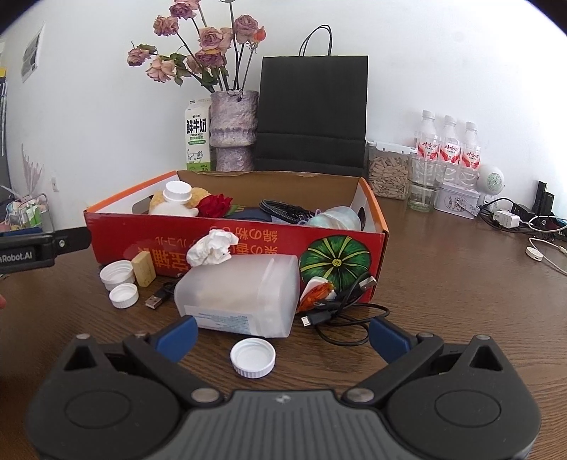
point 156,116 camera range: 74.5 cm.
point 109,316 camera range: 20.3 cm.
point 115,93 camera range: 73.6 cm.
point 450,216 camera range: 48.2 cm.
point 63,172 camera range: 100.9 cm.
point 109,167 camera range: 90.1 cm.
